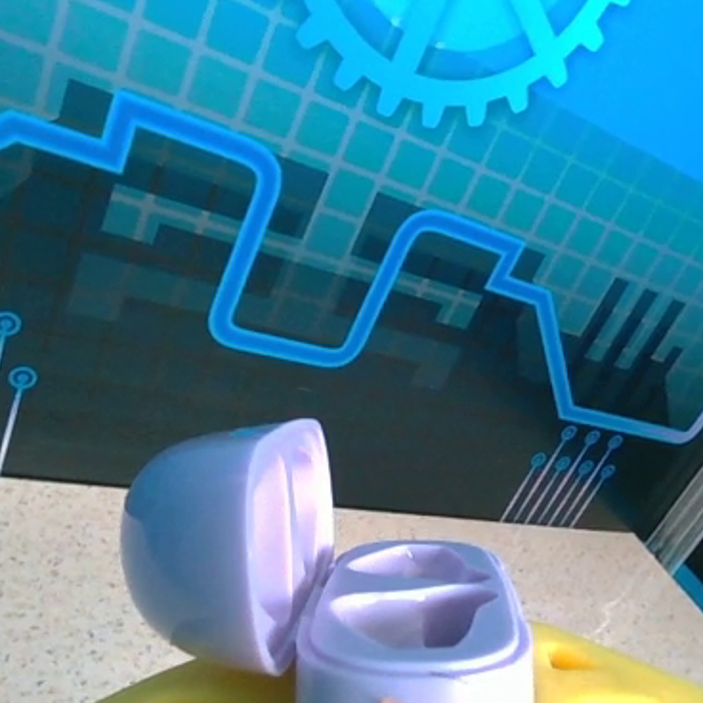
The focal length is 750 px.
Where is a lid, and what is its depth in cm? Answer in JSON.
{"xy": [230, 509], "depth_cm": 6.1}
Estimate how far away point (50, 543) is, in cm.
51.6
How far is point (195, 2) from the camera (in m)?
0.437
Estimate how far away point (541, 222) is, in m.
0.627
